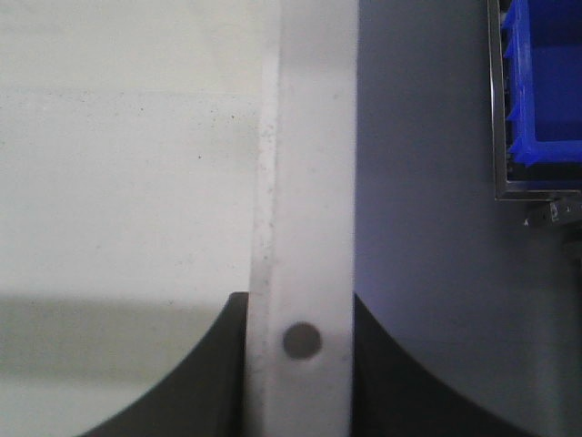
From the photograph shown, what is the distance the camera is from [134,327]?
1.034 feet

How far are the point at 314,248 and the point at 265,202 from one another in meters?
0.012

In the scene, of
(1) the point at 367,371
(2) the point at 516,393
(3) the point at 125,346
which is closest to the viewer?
(1) the point at 367,371

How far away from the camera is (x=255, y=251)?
84 mm

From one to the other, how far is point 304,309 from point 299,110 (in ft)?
0.121

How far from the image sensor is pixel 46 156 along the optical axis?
419mm

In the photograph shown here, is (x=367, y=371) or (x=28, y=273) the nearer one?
(x=367, y=371)

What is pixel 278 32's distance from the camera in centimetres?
8.9

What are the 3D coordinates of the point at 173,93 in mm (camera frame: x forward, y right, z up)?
(476, -124, 116)

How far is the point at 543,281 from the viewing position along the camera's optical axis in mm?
946

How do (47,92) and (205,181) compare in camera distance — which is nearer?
(205,181)

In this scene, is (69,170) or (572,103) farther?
(572,103)

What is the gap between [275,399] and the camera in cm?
7.3

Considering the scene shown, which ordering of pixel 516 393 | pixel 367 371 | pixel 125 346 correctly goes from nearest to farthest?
pixel 367 371
pixel 125 346
pixel 516 393

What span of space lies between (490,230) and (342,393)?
3.193 feet

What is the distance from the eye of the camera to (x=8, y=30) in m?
0.249

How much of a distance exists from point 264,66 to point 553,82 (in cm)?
115.2

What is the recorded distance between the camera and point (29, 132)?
45.6 cm

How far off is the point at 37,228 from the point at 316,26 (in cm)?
38.9

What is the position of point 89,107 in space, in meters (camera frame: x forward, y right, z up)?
(0.495, -0.220, 0.105)

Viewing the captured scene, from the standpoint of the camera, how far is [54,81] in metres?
0.477

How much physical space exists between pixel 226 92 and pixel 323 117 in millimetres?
415

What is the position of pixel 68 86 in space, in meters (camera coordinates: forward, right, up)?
(0.510, -0.249, 0.132)
